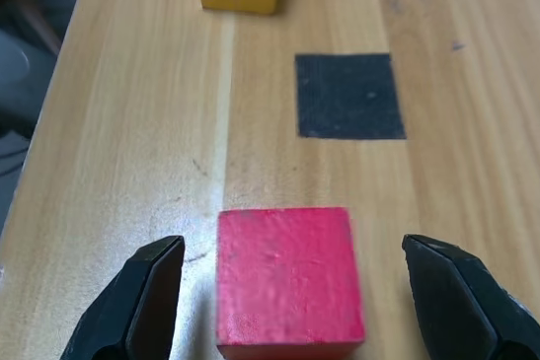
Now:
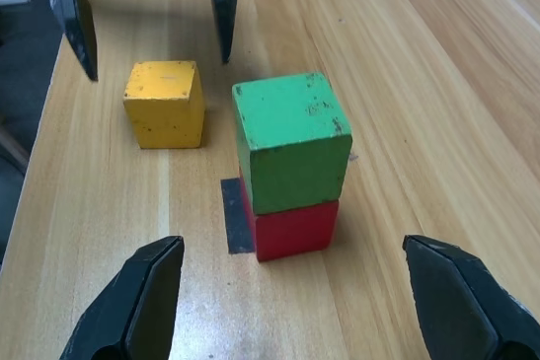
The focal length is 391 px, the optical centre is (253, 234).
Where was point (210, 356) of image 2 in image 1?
hidden
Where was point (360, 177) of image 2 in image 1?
[464, 70]
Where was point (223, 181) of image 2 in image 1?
[298, 56]
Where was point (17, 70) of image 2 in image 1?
out of view
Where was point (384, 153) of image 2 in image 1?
[497, 46]
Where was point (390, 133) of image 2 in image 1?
[508, 23]
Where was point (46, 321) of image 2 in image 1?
[84, 182]
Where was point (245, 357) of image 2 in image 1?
hidden
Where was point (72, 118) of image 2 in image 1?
out of view
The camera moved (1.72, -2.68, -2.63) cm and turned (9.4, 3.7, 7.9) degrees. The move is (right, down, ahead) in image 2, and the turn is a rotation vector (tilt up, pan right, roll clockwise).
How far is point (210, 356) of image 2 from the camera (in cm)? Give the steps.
Match in image 1: hidden, so can't triangulate
Depth by eye ~ 17.8 cm
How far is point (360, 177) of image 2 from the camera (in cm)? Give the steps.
Match in image 1: (464, 70)
Lens distortion: small
Corrected for the turn = (464, 70) rotated by (-9.4, -3.7, -7.9) degrees = (404, 122)
Shift in y = 122 - 177 = -55 px
Pixels from centre = 122 - 234 = -112 px
Depth = (focal length * move down - pixels from centre * move ahead) / shift = (391 * (-2.68) - (-112) * (-2.63)) / (-55) = (-1047.88 - 294.56) / (-55) = -1342.44 / (-55) = 24.4 cm
